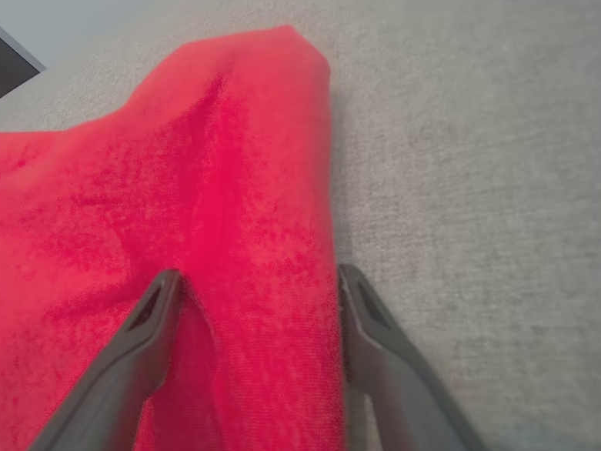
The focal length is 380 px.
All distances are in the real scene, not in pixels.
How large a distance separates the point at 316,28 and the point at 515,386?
14.2cm

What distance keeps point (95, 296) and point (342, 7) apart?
142 mm

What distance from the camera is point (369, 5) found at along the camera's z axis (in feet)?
0.486

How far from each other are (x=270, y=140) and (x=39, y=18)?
748mm

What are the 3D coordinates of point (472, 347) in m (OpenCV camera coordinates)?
(0.034, 0.025, 0.079)

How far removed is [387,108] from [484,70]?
0.026 m

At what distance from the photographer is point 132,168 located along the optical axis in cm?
11.0

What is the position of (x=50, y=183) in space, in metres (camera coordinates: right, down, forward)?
(-0.079, -0.014, 0.112)

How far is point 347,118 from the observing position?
4.88 inches

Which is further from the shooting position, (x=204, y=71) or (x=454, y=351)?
(x=204, y=71)

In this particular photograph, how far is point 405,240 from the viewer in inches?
3.77

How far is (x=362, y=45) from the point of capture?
0.453ft

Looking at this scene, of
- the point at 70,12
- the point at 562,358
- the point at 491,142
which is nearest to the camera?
the point at 562,358

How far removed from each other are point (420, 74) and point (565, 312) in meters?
0.076

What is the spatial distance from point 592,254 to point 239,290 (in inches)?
2.87

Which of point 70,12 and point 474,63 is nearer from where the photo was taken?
point 474,63

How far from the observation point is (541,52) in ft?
0.342

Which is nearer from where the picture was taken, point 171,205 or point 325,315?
point 325,315

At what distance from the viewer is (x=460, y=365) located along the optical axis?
0.258 ft

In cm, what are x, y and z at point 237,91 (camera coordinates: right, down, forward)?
(-1.9, -3.9, 11.1)

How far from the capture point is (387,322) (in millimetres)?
84

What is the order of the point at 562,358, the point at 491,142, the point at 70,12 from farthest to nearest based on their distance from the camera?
1. the point at 70,12
2. the point at 491,142
3. the point at 562,358

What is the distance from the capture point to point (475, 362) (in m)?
0.078
